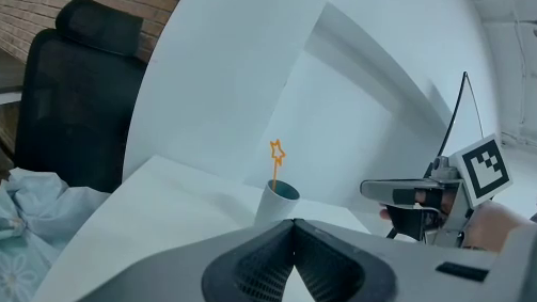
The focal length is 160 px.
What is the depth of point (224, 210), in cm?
35.3
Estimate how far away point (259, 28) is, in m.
0.410
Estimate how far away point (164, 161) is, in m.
0.403
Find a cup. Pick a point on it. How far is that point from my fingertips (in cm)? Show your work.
Where the fingertips would meet: at (299, 216), depth ~ 11.0 cm
Cup: at (277, 206), depth ~ 30.8 cm
Forward = object depth - fingertip depth = 30.8 - 11.0 = 19.8 cm
Right of the fingertips ~ -3.0 cm
Down from the fingertips ~ 7.5 cm
Total distance = sqrt(forward**2 + right**2 + down**2) = sqrt(19.8**2 + (-3.0)**2 + 7.5**2) = 21.4 cm
